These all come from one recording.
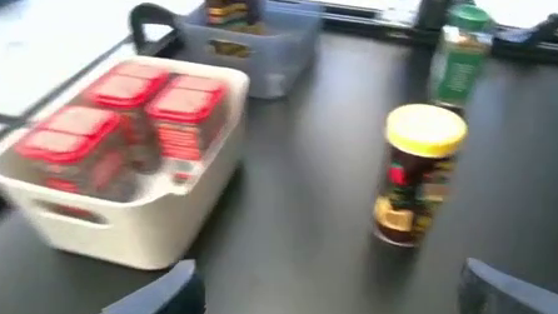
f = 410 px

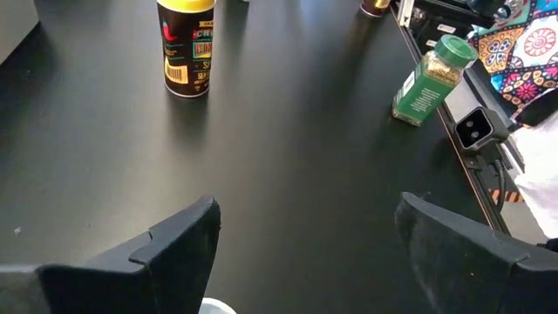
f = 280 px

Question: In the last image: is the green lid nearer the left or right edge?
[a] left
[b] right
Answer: b

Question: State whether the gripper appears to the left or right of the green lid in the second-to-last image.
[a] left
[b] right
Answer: a

